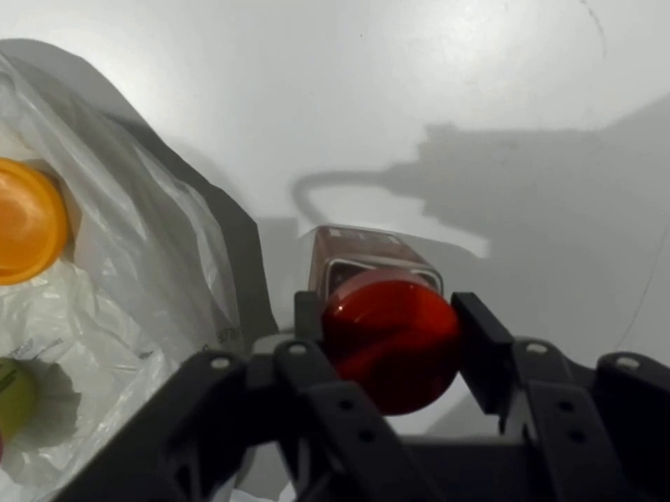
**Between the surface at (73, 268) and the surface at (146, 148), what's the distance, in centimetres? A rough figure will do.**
Approx. 7 centimeters.

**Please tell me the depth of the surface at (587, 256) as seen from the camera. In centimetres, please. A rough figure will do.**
Approx. 27 centimeters.

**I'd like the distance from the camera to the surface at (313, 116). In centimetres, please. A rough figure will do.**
Approx. 24 centimeters.

